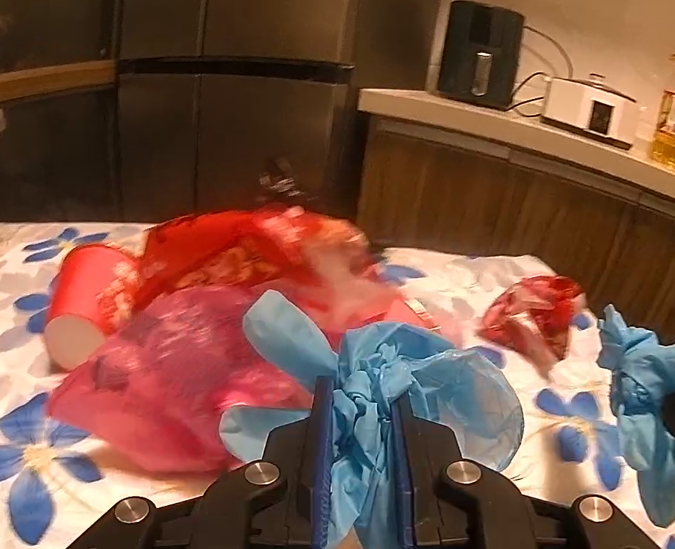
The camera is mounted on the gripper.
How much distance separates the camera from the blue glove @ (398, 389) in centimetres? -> 11.2
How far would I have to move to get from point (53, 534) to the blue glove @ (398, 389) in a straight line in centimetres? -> 18.4
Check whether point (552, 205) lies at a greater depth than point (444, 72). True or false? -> false
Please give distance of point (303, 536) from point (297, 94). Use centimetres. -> 87.0
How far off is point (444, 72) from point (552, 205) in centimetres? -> 52.4
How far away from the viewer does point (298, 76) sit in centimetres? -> 81.1
